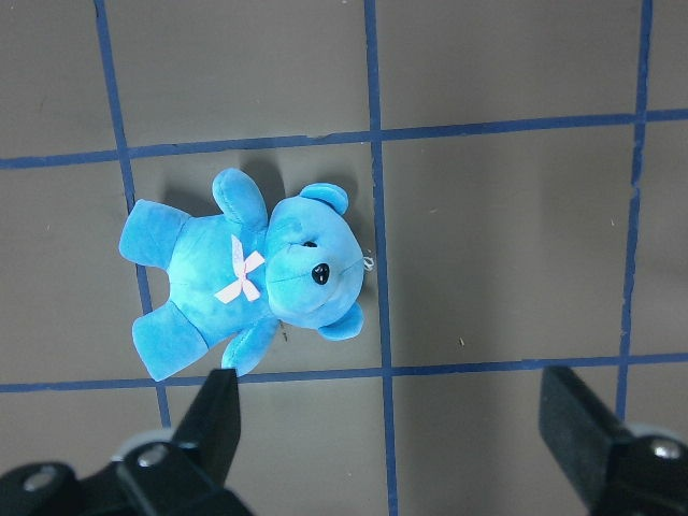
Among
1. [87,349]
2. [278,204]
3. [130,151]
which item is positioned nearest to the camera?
[278,204]

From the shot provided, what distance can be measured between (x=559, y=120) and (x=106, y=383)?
0.510 metres

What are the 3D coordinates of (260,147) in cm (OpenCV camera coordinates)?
(-8.2, -10.2, 46.2)

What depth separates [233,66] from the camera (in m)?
0.451

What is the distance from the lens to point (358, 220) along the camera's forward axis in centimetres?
47.1

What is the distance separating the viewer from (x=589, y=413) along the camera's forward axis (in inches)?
4.61

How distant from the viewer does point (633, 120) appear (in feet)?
1.478

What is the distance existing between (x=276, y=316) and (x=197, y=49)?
0.826 ft

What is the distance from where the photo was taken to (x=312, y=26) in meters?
0.444

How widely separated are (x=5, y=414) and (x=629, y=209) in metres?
0.656

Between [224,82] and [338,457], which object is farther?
[338,457]

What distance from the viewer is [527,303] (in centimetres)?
48.1

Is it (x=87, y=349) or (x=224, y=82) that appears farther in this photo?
(x=87, y=349)

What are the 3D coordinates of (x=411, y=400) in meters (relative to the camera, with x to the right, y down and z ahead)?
(0.063, 0.144, 0.500)

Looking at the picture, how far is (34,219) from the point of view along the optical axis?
1.579ft

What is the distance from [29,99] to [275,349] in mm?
331

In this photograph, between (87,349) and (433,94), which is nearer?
(433,94)

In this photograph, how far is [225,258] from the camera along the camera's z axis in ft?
1.392

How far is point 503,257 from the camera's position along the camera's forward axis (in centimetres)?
47.4

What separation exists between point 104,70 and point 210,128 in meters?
0.109

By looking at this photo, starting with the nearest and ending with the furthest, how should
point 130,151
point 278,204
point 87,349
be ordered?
point 278,204, point 130,151, point 87,349

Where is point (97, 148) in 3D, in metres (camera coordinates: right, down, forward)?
(-0.237, -0.102, 0.468)

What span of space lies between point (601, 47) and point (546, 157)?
10.5 centimetres
